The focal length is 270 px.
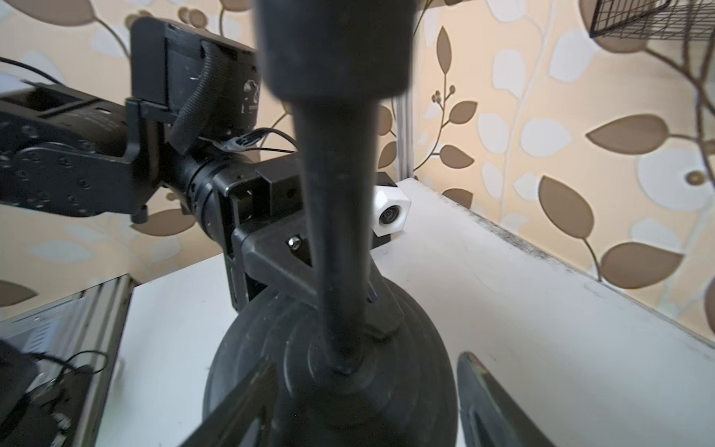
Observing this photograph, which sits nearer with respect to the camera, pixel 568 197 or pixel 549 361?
pixel 549 361

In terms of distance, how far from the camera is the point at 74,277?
56.4 cm

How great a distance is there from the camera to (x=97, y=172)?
171 mm

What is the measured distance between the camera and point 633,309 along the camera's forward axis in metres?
0.37

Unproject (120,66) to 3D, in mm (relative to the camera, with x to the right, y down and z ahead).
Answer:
(-410, -254, 462)

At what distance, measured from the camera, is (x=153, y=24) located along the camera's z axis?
0.15 m

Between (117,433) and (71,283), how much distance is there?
1.279ft

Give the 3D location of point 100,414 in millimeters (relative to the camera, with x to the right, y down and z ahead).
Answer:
(-345, 239, 366)

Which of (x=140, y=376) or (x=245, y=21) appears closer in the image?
(x=140, y=376)

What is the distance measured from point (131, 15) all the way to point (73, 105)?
0.41 metres

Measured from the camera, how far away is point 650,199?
1.133 feet

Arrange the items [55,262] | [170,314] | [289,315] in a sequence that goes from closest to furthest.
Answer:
[289,315]
[170,314]
[55,262]

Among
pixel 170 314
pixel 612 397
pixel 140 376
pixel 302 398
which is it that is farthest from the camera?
pixel 170 314

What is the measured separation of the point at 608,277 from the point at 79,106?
653mm

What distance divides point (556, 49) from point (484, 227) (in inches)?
12.06

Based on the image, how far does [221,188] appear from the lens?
5.90 inches

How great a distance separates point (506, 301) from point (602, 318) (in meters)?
0.12

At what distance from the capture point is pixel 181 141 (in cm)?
17.9

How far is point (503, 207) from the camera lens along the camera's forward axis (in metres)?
0.55

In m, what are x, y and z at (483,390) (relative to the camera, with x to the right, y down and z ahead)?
(0.035, 0.043, 0.074)

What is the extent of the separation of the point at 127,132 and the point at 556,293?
1.785 ft

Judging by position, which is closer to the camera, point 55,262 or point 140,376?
point 140,376

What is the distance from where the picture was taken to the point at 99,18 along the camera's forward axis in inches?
16.88
